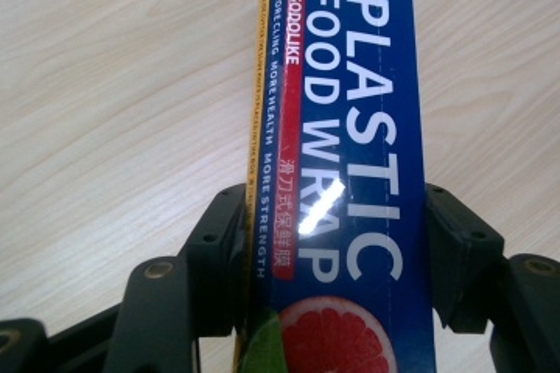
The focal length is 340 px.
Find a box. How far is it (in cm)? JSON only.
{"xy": [341, 308], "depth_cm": 7.9}
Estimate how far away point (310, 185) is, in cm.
8.6
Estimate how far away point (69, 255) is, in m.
0.21
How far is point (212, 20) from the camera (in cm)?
22.9
